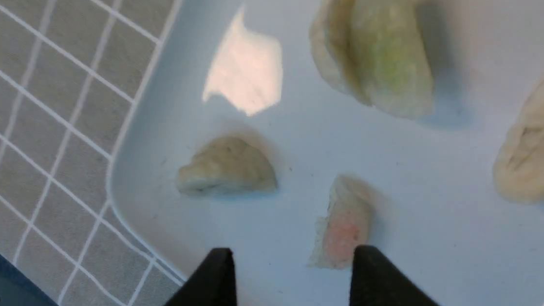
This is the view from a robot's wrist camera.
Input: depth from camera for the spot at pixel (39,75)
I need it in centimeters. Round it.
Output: Roughly 30 cm.
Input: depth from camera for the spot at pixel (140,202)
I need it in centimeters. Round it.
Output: Roughly 26 cm.
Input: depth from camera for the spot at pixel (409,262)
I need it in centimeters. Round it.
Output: Roughly 22 cm.
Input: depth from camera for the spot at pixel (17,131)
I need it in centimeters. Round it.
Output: Roughly 31 cm.
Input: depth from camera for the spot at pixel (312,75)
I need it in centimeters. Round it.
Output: Roughly 22 cm.
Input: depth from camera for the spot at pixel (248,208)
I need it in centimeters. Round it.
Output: Roughly 25 cm.
